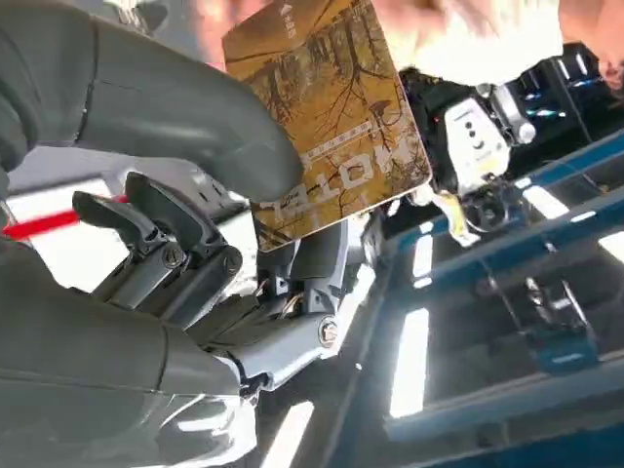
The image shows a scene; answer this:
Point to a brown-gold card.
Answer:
(329, 117)

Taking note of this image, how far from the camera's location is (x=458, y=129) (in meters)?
1.858

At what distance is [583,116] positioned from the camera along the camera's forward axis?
547.7cm

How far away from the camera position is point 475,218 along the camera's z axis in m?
2.087

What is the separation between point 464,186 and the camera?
1.927m

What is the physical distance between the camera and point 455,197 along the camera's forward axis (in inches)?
78.88

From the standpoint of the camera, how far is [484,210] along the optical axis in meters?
2.060

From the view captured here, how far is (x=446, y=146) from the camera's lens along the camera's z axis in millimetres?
1894
